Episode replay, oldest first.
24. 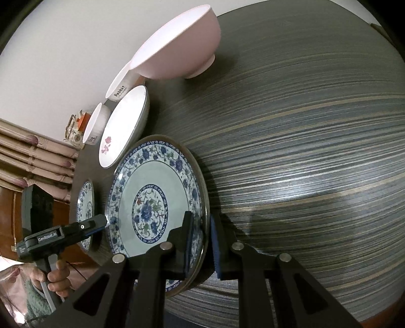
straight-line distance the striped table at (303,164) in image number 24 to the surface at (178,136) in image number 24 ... 6 inches
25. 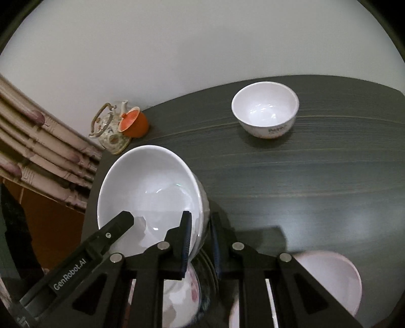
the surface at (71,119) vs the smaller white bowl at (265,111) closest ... the smaller white bowl at (265,111)
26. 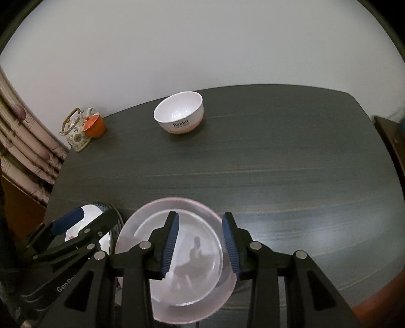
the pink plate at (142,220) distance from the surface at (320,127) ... 16 inches
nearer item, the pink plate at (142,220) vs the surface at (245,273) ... the surface at (245,273)
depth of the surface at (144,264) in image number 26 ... 3 inches
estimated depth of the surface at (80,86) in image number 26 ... 16 inches
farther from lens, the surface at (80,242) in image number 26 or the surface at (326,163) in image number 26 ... the surface at (326,163) in image number 26
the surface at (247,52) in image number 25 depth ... 11 inches
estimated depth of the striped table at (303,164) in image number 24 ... 4 inches
